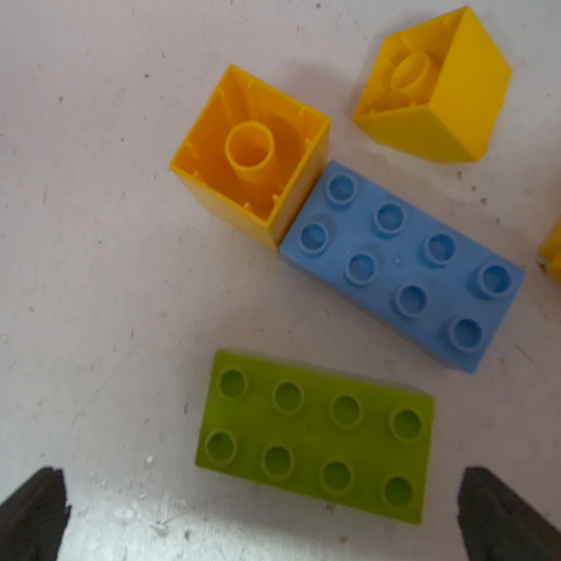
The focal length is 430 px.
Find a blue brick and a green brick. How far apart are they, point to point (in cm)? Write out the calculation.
Blue brick: at (376, 248), depth ≈ 12.6 cm
Green brick: at (296, 422), depth ≈ 12.1 cm
Offset in the image plane ≈ 5.2 cm
Depth offset = 12.6 - 12.1 = 0.5 cm
Total distance = √(offset in the image plane² + depth offset²) = √(5.2² + 0.5²) = 5.2 cm
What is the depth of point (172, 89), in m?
0.164
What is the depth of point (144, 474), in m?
0.142
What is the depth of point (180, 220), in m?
0.155
